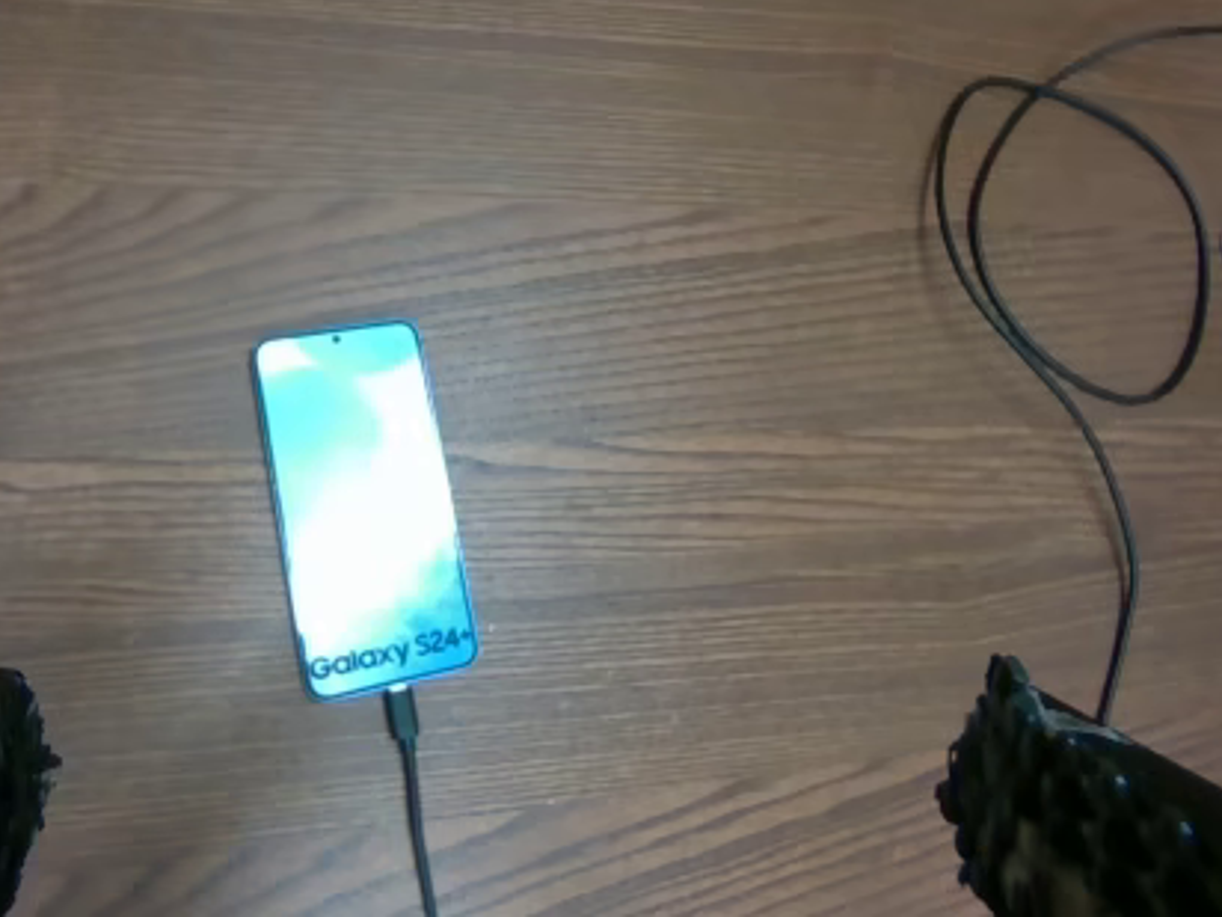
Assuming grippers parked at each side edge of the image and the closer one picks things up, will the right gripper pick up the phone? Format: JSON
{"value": "no"}
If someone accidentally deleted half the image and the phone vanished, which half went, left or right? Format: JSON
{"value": "left"}
